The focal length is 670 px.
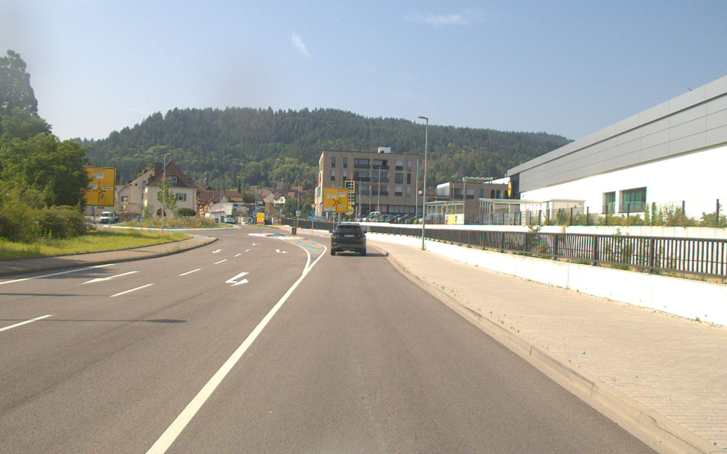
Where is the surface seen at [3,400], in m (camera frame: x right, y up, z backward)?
(-3.18, -1.45, -5.91)

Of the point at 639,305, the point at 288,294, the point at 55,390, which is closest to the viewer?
the point at 55,390

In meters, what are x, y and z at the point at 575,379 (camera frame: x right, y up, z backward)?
(2.21, -1.52, -7.07)

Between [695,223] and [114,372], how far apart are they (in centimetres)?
2829

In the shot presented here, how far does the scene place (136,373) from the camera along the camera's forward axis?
6949 millimetres

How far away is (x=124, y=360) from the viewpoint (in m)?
7.68

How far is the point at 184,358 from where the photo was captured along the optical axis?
310 inches

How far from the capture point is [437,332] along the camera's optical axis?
391 inches

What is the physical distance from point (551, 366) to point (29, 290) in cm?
1313

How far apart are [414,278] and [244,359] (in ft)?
42.9

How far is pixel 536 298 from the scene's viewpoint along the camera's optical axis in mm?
14158

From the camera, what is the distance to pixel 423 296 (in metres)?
15.5

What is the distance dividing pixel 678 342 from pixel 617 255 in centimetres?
606

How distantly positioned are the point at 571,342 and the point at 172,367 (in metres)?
4.85

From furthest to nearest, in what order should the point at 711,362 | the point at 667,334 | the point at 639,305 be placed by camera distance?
the point at 639,305, the point at 667,334, the point at 711,362

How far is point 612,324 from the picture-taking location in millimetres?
10367

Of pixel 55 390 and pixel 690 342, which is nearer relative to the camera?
pixel 55 390

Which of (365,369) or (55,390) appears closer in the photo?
(55,390)

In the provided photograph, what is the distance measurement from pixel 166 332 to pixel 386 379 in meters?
4.11

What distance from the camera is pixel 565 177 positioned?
58.3m

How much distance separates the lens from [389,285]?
59.5 ft

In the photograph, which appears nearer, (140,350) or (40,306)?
(140,350)

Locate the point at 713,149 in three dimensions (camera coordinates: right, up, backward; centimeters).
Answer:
(1720, 362, -3318)
